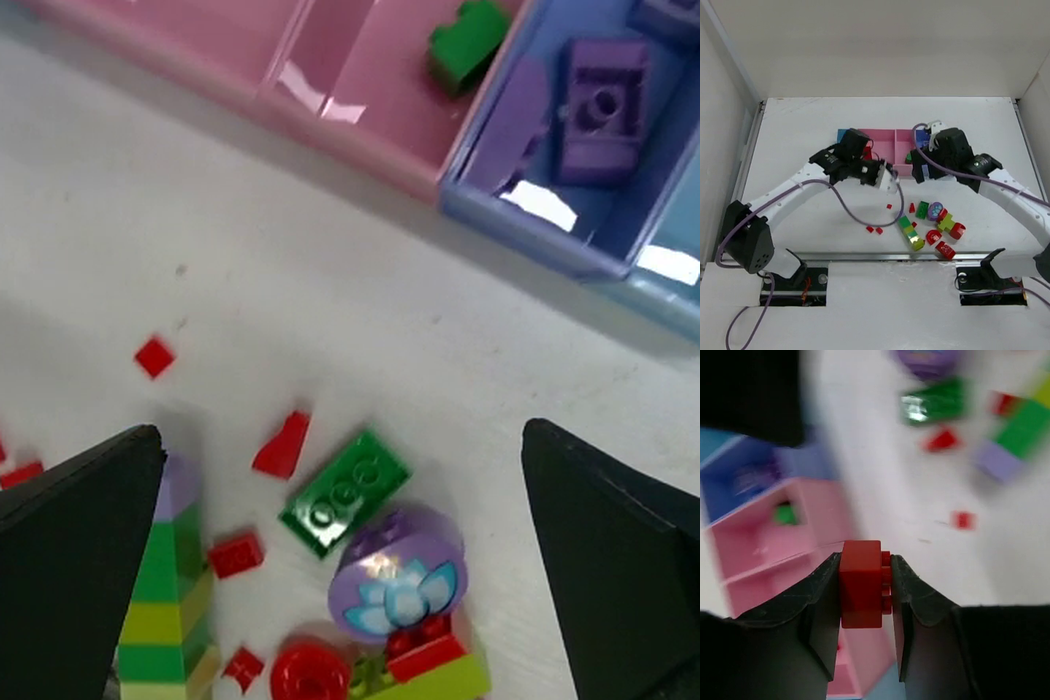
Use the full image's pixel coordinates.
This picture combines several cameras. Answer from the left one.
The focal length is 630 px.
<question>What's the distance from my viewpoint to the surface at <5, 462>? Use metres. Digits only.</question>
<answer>0.336</answer>
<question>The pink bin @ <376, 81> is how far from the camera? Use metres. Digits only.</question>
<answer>0.293</answer>
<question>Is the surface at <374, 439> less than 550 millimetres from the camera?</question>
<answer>yes</answer>
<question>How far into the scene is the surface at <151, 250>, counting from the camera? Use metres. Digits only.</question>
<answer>0.317</answer>
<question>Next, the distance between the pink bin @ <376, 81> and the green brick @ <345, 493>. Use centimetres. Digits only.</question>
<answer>19.7</answer>
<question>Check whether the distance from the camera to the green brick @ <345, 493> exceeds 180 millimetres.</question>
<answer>yes</answer>
